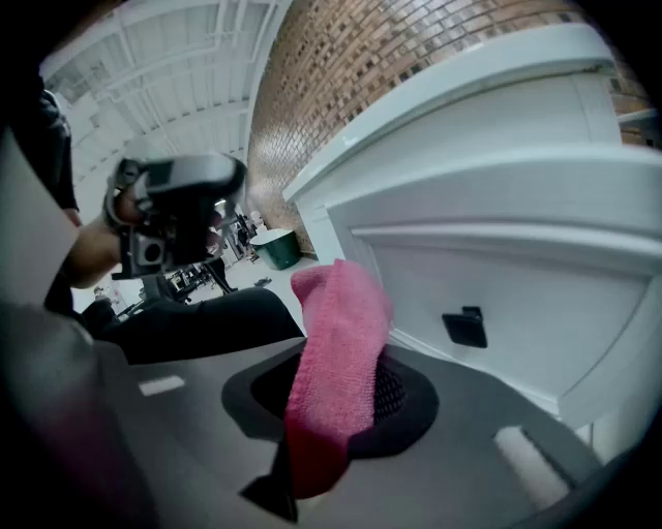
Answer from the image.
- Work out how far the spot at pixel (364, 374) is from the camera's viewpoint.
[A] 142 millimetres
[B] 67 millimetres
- B
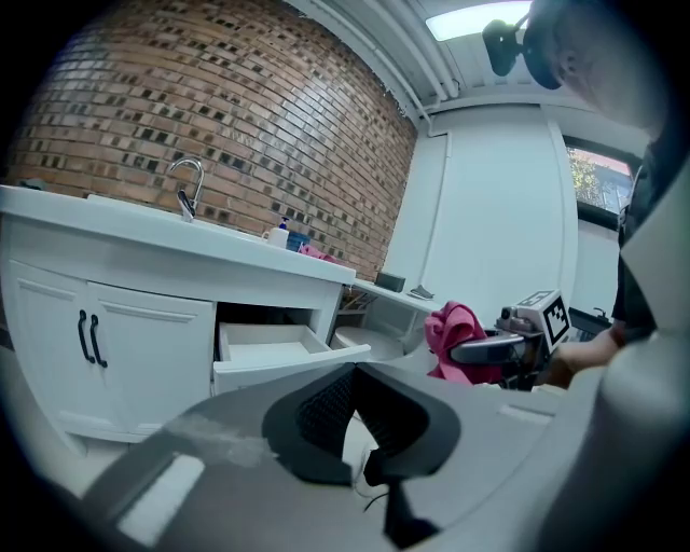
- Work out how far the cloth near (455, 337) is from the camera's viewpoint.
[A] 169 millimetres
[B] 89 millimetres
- A
